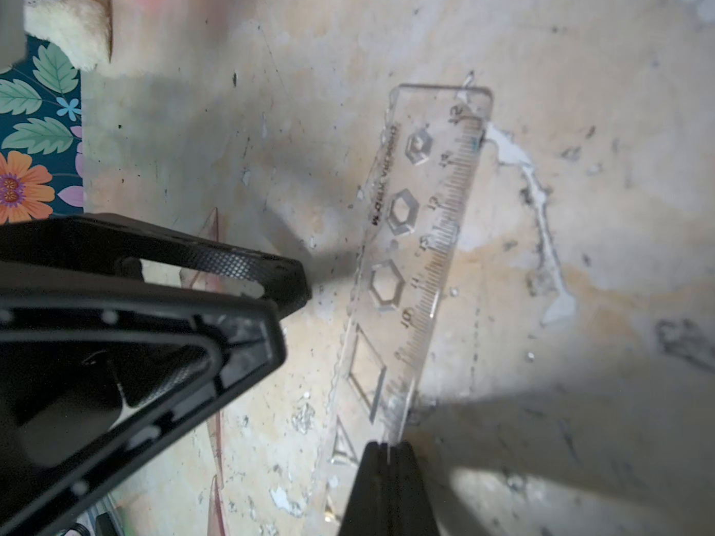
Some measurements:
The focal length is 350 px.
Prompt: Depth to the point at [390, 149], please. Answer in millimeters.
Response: 99

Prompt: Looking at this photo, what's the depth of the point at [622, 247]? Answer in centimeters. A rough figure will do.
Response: 6

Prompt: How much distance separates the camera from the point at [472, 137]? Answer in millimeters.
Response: 81

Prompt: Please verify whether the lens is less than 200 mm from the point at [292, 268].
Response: yes

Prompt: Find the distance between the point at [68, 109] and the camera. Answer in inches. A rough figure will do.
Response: 23

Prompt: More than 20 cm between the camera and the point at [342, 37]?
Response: no

